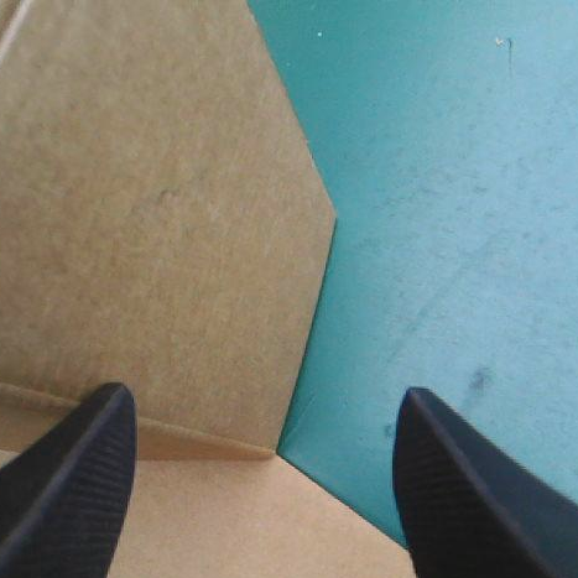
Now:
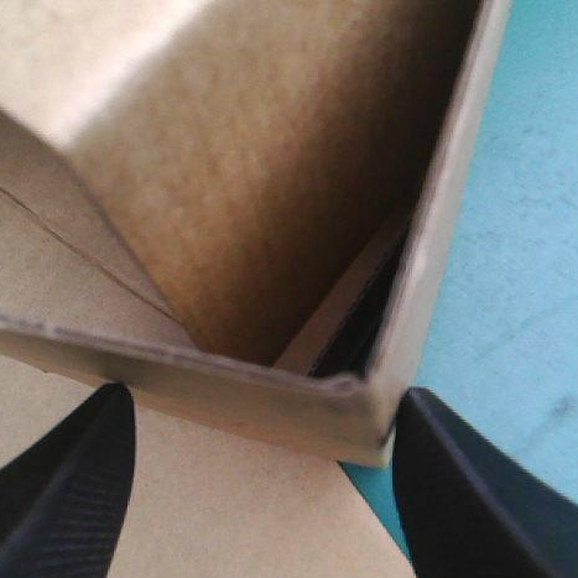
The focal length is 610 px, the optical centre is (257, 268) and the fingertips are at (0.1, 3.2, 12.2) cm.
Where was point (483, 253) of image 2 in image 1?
[367, 261]
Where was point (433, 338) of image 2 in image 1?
[345, 354]
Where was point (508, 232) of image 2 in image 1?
[382, 235]
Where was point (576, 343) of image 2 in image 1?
[472, 316]
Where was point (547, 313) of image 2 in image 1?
[438, 297]
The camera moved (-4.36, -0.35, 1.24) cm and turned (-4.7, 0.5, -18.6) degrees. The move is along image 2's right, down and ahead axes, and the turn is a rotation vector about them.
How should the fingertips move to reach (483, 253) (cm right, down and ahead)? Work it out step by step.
Same point in image 1: (367, 261)
Lens distortion: small
Without the rotation = (367, 261) rotated by (4.7, -0.5, 18.6) degrees = (366, 246)
Shift in x = 366 - 483 = -117 px
Pixels from centre = 366 - 257 = 109 px
Depth = (focal length · move right - pixels from centre · move ahead) / shift = (610 · (-4.36) - 109 · 1.24) / (-117) = (-2659.6 - 135.16) / (-117) = -2794.76 / (-117) = 23.9 cm
Right of the camera = (x - centre x) · depth / focal length = (483 - 257) · 23.9 / 610 = 8.9 cm
Down from the camera = (y - centre y) · depth / focal length = (253 - 268) · 23.9 / 610 = -0.6 cm
From the fingertips = (right, down, depth) - fingertips = (8.9, -0.6, 23.9) - (0.1, 3.2, 12.2) = (8.8, -3.8, 11.7) cm
Is that point where the fingertips would close? no
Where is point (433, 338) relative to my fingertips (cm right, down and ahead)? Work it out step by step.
Same point in image 1: (345, 354)
Lens distortion: small
Without the rotation = (345, 354) rotated by (4.7, -0.5, 18.6) degrees = (315, 327)
Shift in x = 315 - 433 = -118 px
Pixels from centre = 315 - 257 = 58 px
Depth = (focal length · move right - pixels from centre · move ahead) / shift = (610 · (-4.36) - 58 · 1.24) / (-118) = (-2659.6 - 71.92) / (-118) = -2731.52 / (-118) = 23.1 cm
Right of the camera = (x - centre x) · depth / focal length = (433 - 257) · 23.1 / 610 = 6.7 cm
Down from the camera = (y - centre y) · depth / focal length = (338 - 268) · 23.1 / 610 = 2.7 cm
From the fingertips = (right, down, depth) - fingertips = (6.7, 2.7, 23.1) - (0.1, 3.2, 12.2) = (6.6, -0.5, 10.9) cm
Is that point where the fingertips would close? no
